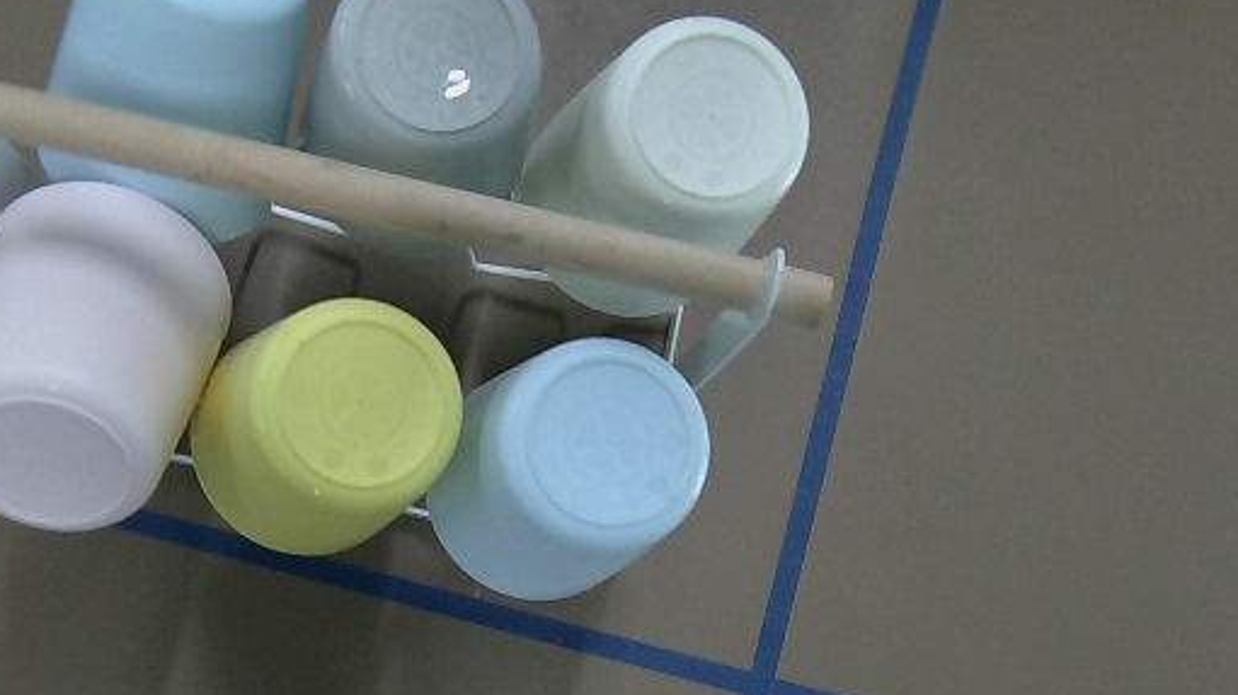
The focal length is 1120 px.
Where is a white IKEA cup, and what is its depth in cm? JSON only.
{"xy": [95, 316], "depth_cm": 30.0}
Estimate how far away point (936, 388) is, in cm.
45.4
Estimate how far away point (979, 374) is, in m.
0.455
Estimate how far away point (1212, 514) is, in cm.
45.2
